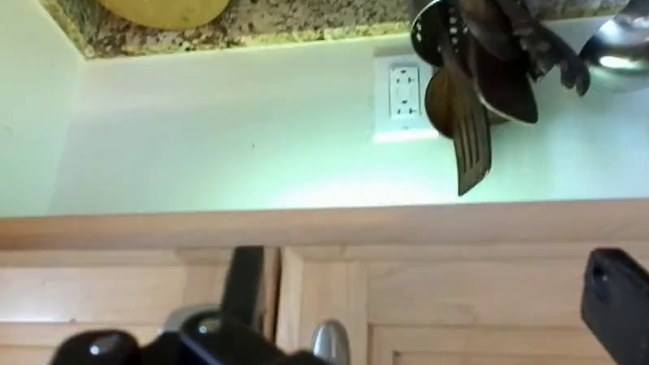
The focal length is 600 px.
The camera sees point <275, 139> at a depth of 28 inches.
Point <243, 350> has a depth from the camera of 4 inches.
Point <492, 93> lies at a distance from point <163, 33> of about 19 inches.
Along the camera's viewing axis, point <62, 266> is 11 inches out.
